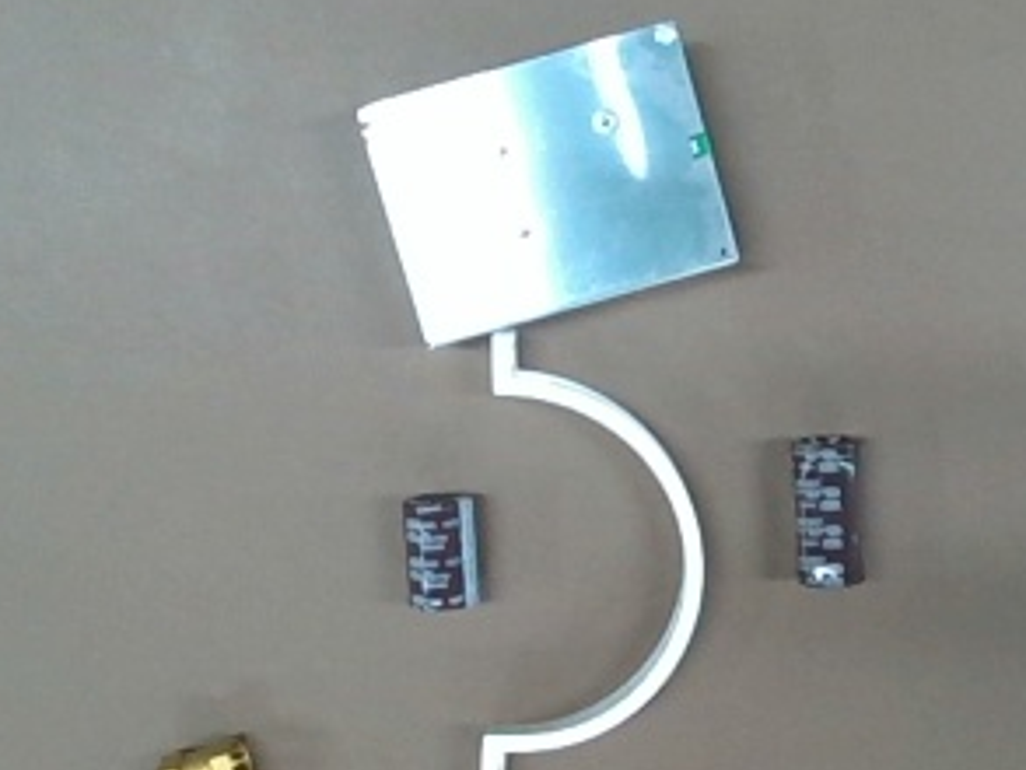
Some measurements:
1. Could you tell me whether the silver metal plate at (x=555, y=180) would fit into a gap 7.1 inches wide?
yes
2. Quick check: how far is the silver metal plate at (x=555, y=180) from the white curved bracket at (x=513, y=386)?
Roughly 3.4 inches.
